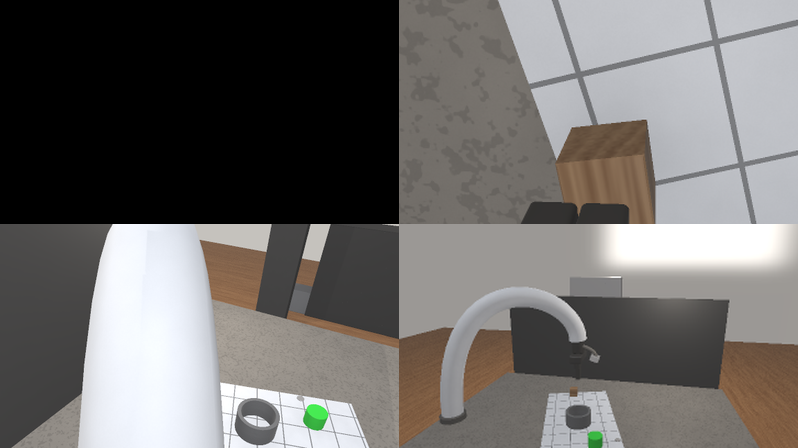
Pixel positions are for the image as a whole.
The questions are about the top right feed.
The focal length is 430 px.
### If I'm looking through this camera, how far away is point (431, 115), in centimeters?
Maybe 20.2 cm.

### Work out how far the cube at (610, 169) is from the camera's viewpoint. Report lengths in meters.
I'd estimate 0.160 m.

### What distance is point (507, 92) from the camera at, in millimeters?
I'd say 193 mm.

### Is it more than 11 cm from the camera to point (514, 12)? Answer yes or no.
Yes

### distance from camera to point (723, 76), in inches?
Roughly 6.8 in from the viewpoint.

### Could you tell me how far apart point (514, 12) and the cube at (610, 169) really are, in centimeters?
About 7.4 cm.

